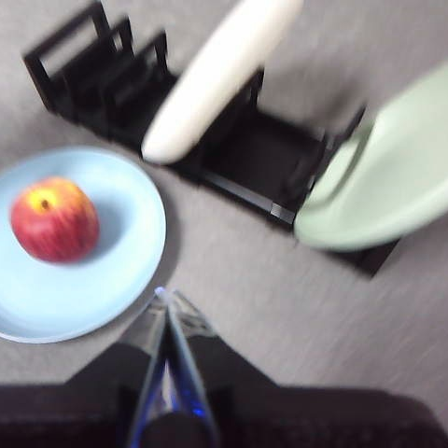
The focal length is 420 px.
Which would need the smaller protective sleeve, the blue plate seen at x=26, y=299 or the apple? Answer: the apple
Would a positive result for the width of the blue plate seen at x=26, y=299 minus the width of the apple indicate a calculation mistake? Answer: no
